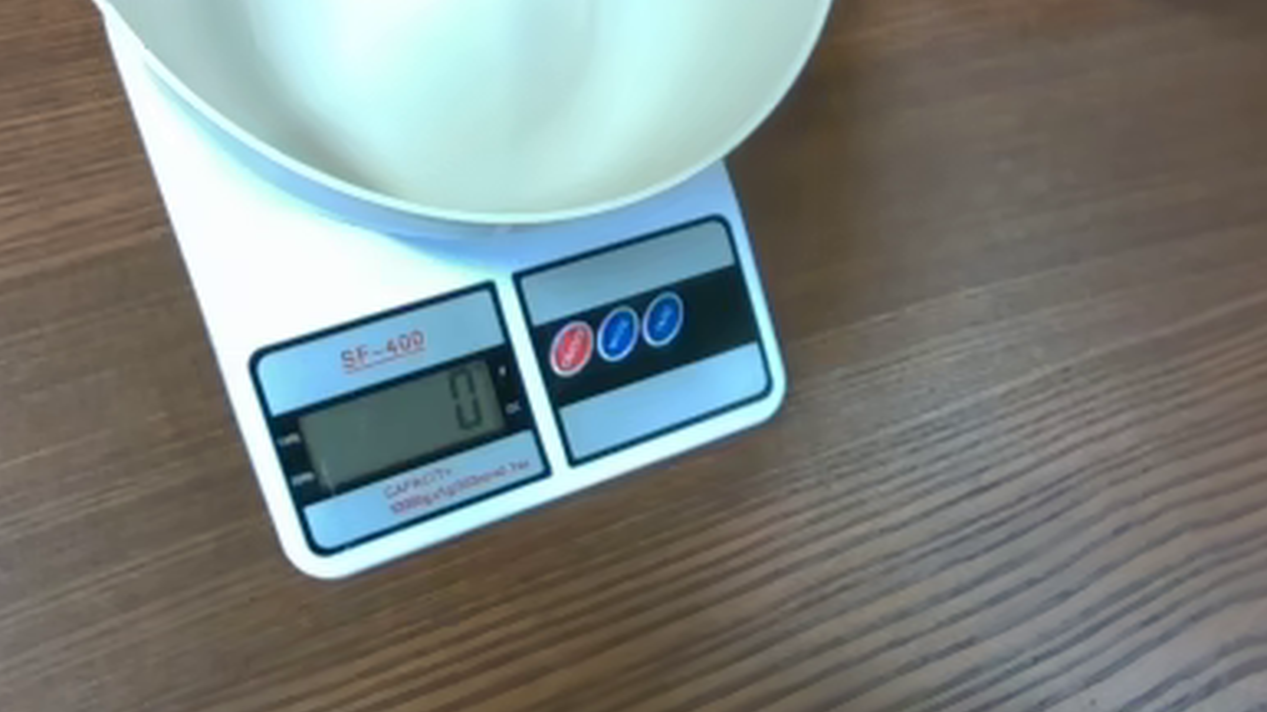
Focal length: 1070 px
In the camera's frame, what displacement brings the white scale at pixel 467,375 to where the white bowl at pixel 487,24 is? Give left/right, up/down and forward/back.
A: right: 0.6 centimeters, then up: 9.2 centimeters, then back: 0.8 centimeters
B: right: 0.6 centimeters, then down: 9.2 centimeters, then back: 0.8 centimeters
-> A
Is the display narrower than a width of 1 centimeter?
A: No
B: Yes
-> A
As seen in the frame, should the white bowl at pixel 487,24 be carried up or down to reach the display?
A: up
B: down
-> B
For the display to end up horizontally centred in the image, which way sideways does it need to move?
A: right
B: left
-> A
